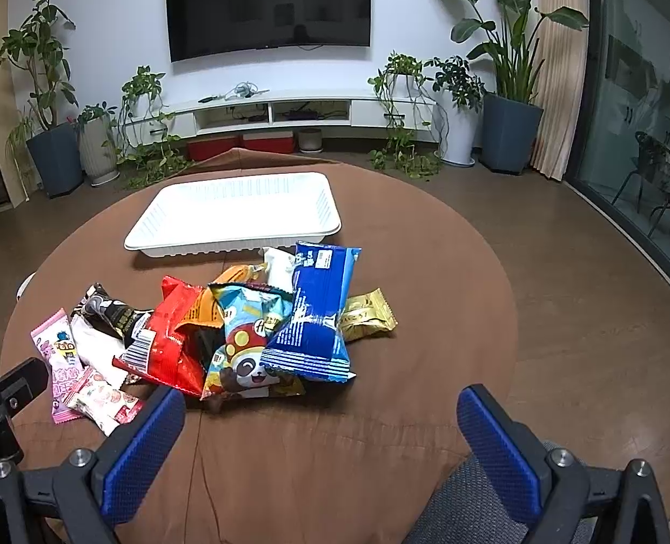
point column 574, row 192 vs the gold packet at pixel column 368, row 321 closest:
the gold packet at pixel column 368, row 321
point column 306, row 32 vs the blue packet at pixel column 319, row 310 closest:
the blue packet at pixel column 319, row 310
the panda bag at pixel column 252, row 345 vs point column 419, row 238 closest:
the panda bag at pixel column 252, row 345
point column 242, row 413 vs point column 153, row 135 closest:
point column 242, row 413
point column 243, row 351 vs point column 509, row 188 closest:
point column 243, row 351
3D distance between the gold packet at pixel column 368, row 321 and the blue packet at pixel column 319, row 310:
74 mm
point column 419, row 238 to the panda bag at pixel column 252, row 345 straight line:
295 mm
